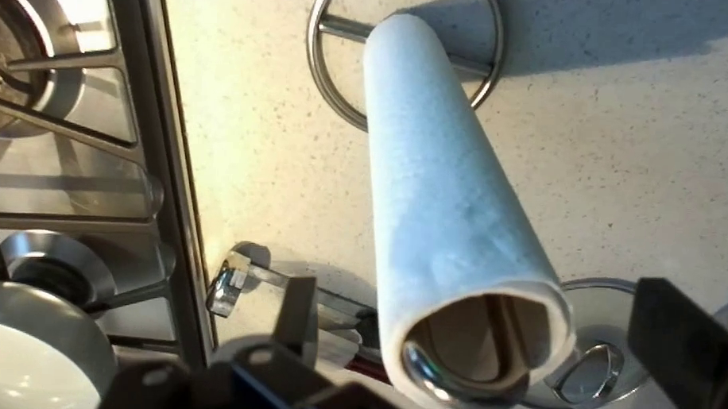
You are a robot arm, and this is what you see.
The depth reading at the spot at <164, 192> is 17.3 inches.
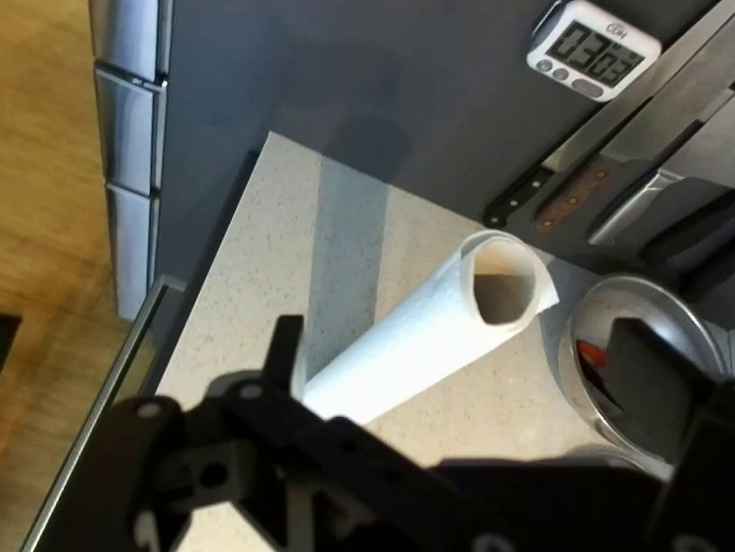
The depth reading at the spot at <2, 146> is 55.2 inches.
